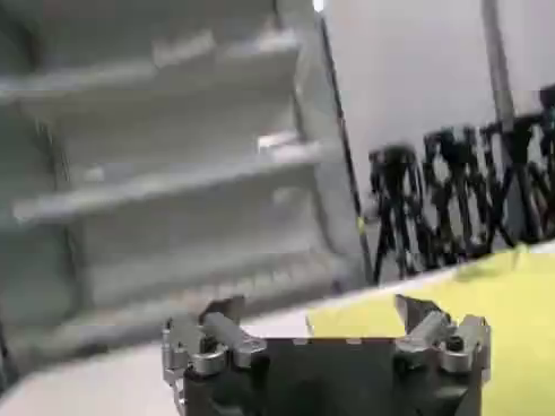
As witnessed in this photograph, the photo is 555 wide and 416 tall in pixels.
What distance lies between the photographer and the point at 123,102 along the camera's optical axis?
51.43 inches

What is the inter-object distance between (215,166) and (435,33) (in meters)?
1.326

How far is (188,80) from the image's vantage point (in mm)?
1241

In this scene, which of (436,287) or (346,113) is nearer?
(436,287)

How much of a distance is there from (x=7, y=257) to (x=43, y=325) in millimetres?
227

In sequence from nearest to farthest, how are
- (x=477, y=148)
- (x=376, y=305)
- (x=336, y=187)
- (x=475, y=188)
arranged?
(x=376, y=305) < (x=336, y=187) < (x=475, y=188) < (x=477, y=148)

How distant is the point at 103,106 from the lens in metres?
1.324

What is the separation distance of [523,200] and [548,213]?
0.332 feet

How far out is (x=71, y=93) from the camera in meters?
1.110

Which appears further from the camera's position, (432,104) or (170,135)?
(432,104)

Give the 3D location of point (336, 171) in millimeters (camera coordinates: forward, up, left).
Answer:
(1117, 110, -178)

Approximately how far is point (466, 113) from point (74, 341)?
1.846 meters

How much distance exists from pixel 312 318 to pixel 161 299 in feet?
2.396

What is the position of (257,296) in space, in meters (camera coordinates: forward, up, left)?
(1.074, -0.255, 0.057)

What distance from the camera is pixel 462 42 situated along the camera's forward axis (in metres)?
1.744

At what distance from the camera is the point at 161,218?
1414 mm

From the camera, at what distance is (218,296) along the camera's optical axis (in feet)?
3.483

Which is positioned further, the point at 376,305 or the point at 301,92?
the point at 301,92

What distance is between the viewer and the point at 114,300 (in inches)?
51.41

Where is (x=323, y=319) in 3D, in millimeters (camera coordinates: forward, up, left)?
(573, -173, -72)

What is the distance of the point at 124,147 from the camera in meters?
1.425

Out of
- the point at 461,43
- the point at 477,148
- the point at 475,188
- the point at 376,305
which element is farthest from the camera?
the point at 461,43

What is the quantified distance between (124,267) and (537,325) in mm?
1317
